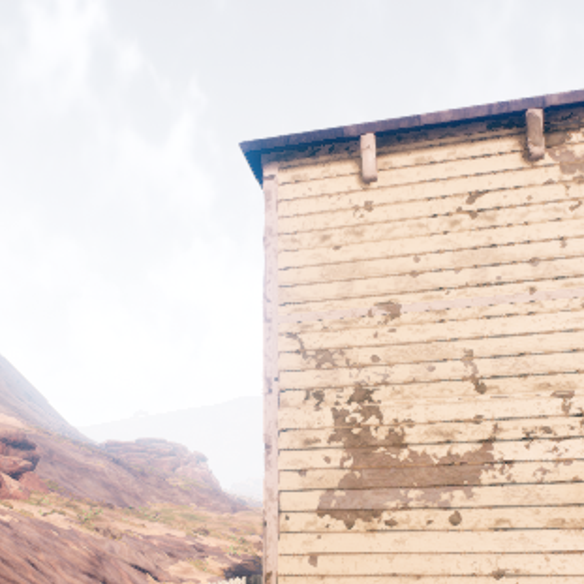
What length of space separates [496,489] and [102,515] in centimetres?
3047

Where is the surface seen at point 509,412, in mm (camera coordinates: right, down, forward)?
(2163, 1200, 5784)

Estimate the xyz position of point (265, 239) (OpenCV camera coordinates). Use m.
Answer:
(-0.29, -0.56, 7.16)

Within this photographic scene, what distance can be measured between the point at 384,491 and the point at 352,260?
2.56m

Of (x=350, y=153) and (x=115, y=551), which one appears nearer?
(x=350, y=153)

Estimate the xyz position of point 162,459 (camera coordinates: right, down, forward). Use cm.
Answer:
(-1437, 1867, 6484)

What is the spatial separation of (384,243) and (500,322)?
5.05 ft

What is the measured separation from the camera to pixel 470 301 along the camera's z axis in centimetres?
632

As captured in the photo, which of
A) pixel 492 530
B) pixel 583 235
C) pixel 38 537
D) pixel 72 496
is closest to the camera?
pixel 492 530

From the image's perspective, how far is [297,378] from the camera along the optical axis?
254 inches

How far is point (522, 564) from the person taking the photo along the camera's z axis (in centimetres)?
522

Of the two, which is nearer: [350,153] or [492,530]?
[492,530]

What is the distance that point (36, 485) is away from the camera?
32469mm

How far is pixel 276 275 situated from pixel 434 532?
10.7 ft

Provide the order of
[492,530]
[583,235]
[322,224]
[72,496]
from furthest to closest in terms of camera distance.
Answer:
[72,496], [322,224], [583,235], [492,530]

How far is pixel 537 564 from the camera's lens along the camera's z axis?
5192mm

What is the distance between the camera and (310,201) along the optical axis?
724 centimetres

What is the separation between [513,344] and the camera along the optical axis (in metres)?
6.05

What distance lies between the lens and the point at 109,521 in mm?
30720

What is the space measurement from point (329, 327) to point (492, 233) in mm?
1995

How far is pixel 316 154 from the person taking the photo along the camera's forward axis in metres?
7.42

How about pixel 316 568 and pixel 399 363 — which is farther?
pixel 399 363

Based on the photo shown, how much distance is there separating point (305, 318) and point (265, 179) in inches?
71.8
